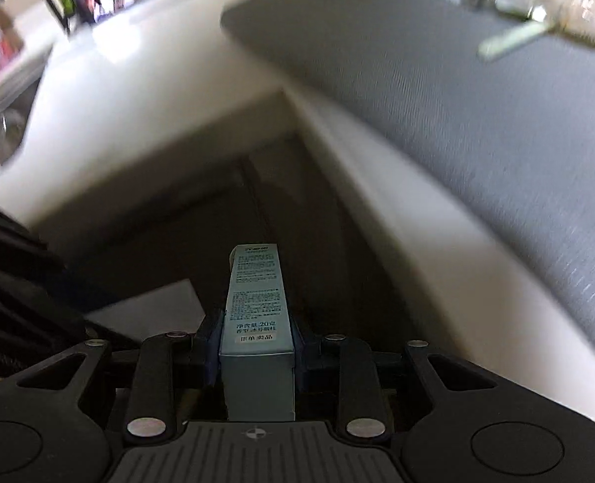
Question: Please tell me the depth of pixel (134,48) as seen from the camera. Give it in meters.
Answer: About 0.347m

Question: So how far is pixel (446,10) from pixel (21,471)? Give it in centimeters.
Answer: About 34.9cm

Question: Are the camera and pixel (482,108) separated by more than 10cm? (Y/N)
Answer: Y

